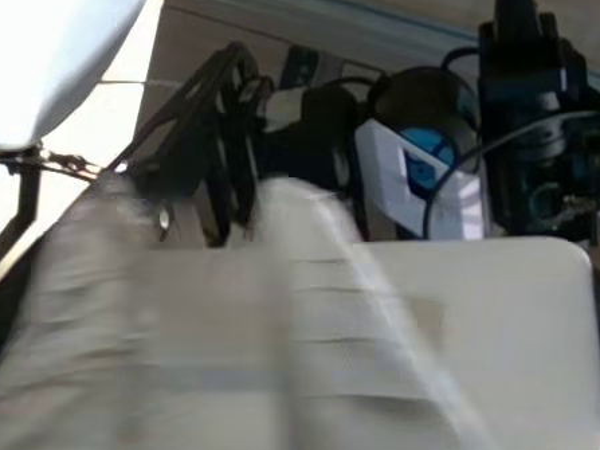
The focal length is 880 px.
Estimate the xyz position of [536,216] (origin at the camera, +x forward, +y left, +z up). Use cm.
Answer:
(63.7, -15.5, 0.5)

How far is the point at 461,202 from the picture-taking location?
63.2 cm

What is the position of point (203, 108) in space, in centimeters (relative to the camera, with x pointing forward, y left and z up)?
(62.1, 7.0, 8.3)

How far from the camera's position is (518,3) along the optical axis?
0.596m

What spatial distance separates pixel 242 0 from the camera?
4.049 feet

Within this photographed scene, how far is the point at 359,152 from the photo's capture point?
2.095 ft

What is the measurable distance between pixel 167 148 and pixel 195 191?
0.158ft

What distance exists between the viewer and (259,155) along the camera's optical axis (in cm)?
64.5

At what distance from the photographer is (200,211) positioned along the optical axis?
2.023 feet

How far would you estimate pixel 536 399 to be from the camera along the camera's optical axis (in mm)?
314

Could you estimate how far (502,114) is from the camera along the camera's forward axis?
612 mm

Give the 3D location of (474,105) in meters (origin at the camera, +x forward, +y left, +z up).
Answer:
(0.626, -0.113, 0.080)

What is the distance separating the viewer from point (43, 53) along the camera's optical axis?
255mm
